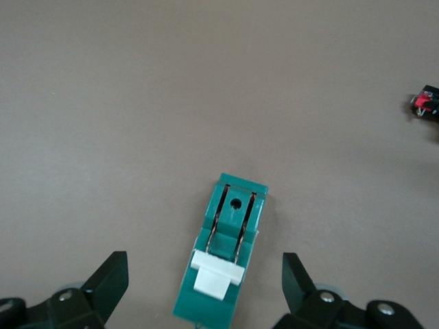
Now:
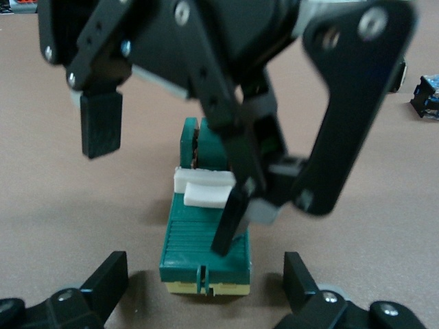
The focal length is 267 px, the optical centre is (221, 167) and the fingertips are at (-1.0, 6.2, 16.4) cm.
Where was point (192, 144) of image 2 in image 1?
[213, 222]
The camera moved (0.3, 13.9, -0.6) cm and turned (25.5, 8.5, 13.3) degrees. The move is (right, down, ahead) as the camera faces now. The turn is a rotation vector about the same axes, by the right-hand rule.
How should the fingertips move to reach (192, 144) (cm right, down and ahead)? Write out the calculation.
Match in image 1: (213, 222)
Lens distortion: small
Without the rotation = (213, 222) rotated by (-25.5, -8.5, -13.3) degrees = (198, 376)
Disparity in y = 376 - 144 = 232 px
Pixels from centre = 376 - 167 = 209 px
Depth = (focal length * move down - pixels from centre * move ahead) / disparity = (267 * 13.9 - 209 * (-0.6)) / 232 = (3711.3 - (-125.4)) / 232 = 3836.7 / 232 = 16.5 cm
Right of the camera = (x - centre x) * depth / focal length = (192 - 221) * 16.5 / 267 = -1.8 cm
Down from the camera = (y - centre y) * depth / focal length = (144 - 167) * 16.5 / 267 = -1.4 cm
From the fingertips = (right, down, depth) - fingertips = (-1.8, -1.4, 16.5) - (-1.0, 6.2, 16.4) = (-0.8, -7.6, 0.1) cm
Between the fingers? no
